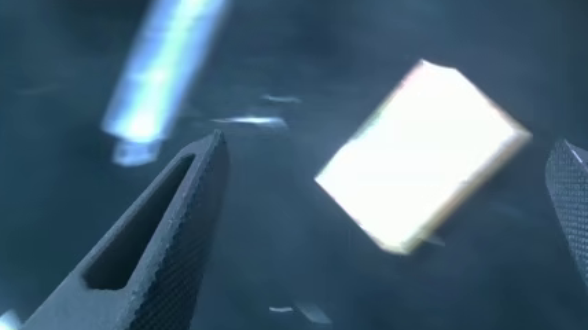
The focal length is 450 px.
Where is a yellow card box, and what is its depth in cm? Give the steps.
Pixel: (437, 136)
Opposite edges: (377, 112), (463, 198)
Size in pixels = √((463 − 377)² + (198 − 112)²) = 122 px
Real size ≈ 7.3 cm
Depth = focal length × real size / size in pixels = 450 × 7.3 / 122 = 26.9 cm
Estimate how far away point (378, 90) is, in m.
0.29
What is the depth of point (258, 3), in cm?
33.9
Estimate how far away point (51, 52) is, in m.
0.41
